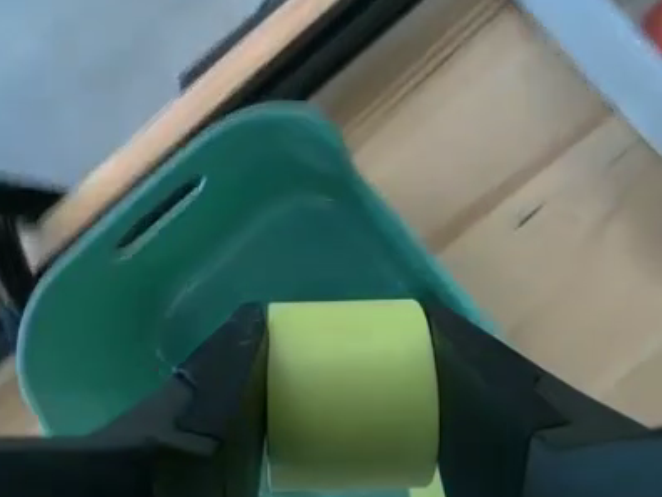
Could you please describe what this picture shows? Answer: A wrist or gripper camera looks down as dark gripper fingers hold a yellow-green object over a container with a slot-shaped handle hole, next to a pale wooden surface.
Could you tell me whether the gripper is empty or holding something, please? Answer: Holding something
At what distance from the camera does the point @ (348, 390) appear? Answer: 3.2 in
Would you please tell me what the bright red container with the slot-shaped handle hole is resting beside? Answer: The container with the slot-shaped handle hole is actually green, not red, and it is beside a pale wooden surface.
